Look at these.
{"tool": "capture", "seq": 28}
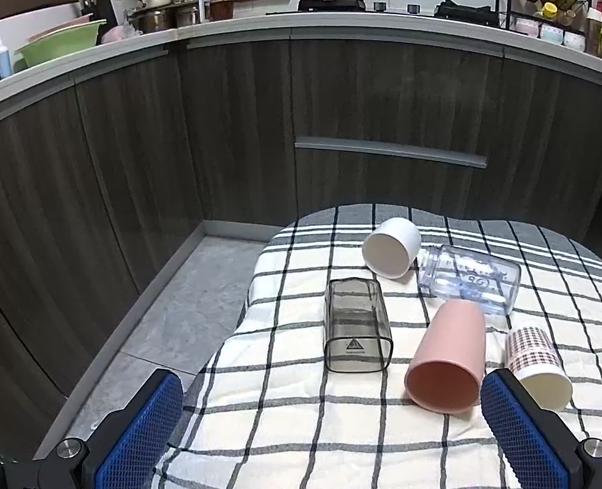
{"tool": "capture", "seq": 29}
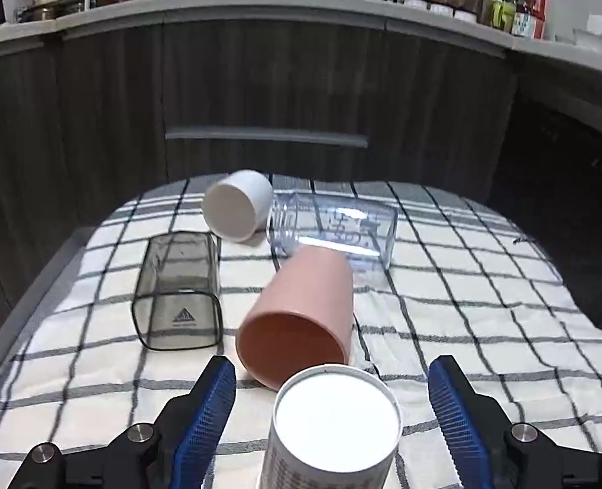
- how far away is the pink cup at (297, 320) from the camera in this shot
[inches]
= 8.5
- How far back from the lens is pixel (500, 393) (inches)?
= 9.3
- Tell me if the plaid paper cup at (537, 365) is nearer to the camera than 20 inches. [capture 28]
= Yes.
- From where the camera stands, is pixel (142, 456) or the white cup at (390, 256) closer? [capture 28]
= pixel (142, 456)
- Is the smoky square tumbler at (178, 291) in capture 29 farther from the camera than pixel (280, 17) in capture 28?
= No.
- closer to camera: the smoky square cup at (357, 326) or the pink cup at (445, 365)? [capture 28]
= pink cup
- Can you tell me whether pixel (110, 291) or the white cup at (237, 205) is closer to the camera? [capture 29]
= pixel (110, 291)
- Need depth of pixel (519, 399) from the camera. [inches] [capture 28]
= 3.1
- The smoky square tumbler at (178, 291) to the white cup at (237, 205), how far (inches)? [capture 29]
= 4.6
